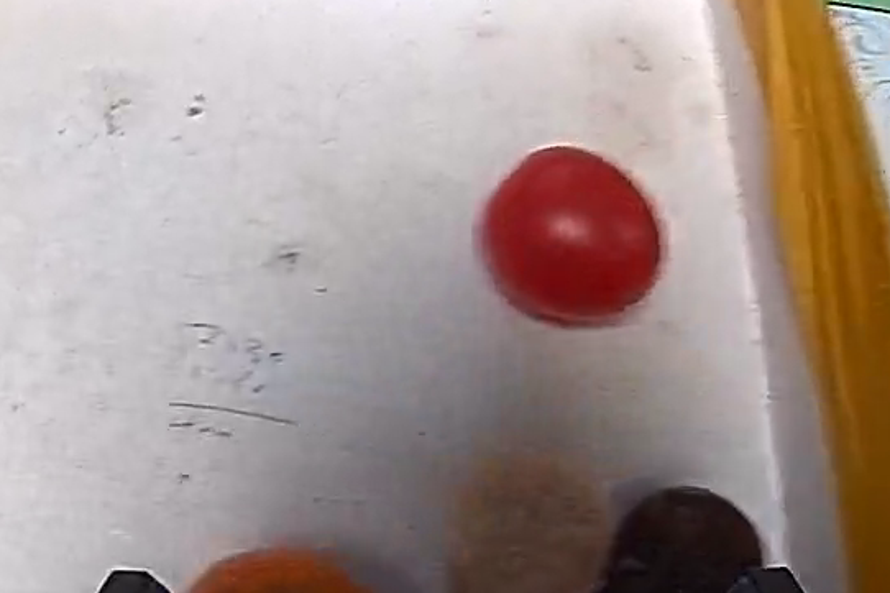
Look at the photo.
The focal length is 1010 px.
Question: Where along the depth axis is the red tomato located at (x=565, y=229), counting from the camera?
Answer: 173 mm.

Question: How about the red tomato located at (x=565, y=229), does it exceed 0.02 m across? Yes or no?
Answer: Yes.

